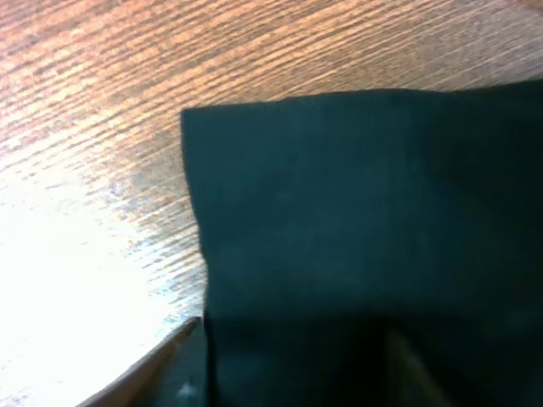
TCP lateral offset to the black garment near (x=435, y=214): right by 0.04 m
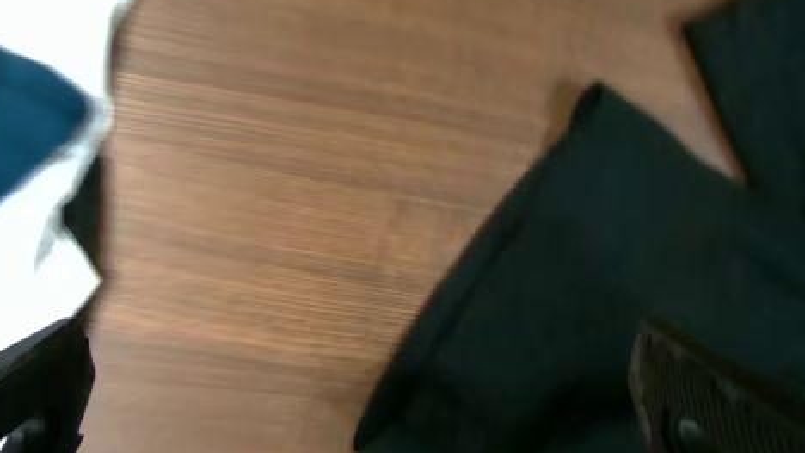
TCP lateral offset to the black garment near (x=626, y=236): right by 0.17 m
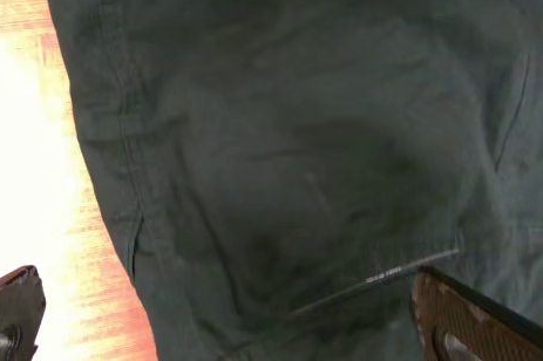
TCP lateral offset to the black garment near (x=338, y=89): right by 0.07 m
